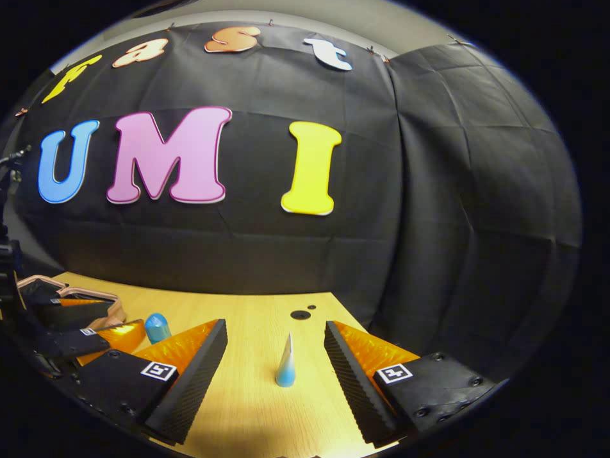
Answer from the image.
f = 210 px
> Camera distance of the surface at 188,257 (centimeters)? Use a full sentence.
Looking through the camera, the surface at 188,257 is about 51.7 cm away.
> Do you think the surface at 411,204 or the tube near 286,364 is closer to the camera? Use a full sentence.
In this photo, of the surface at 411,204 and the tube near 286,364, the one closer to the camera is the tube near 286,364.
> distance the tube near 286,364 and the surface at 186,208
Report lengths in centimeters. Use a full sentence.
Between the tube near 286,364 and the surface at 186,208, the distance is 47.3 cm.
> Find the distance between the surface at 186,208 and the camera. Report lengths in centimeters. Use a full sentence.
Measured from the camera, the surface at 186,208 is 47.4 cm away.
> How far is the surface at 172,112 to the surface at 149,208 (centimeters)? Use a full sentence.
The distance from the surface at 172,112 to the surface at 149,208 is 31.9 cm.
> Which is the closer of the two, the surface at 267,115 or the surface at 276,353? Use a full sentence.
Between the surface at 267,115 and the surface at 276,353, the lens is nearest to the surface at 276,353.
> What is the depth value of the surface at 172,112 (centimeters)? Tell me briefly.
The surface at 172,112 is at a depth of 39.1 cm.
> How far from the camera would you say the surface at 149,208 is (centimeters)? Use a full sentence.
The surface at 149,208 lies at roughly 43.5 cm from the camera.
